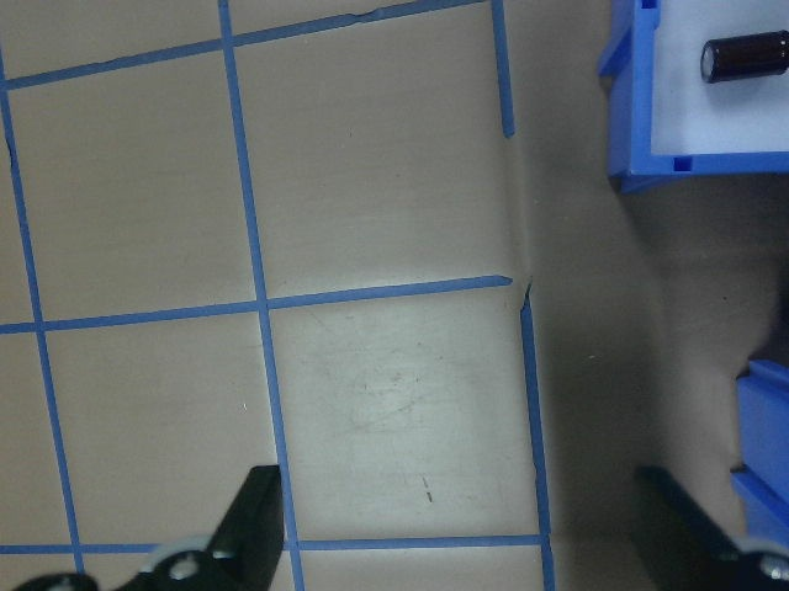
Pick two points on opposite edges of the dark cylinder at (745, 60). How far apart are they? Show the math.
Physical size ~ 2.9 cm
Opposite edges: (743, 37), (748, 77)
Size in pixels = sqrt((748 - 743)**2 + (77 - 37)**2) = 40 px
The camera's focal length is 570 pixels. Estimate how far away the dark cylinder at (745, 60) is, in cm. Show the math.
Distance from the camera = focal length * physical size / size in pixels = 570 * 2.9 / 40 = 41.3 cm
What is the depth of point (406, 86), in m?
0.501
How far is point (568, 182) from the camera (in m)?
0.485
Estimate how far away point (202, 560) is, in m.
0.107
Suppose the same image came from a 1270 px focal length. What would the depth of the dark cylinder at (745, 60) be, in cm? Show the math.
Distance from the camera = focal length * physical size / size in pixels = 1270 * 2.9 / 40 = 92.1 cm
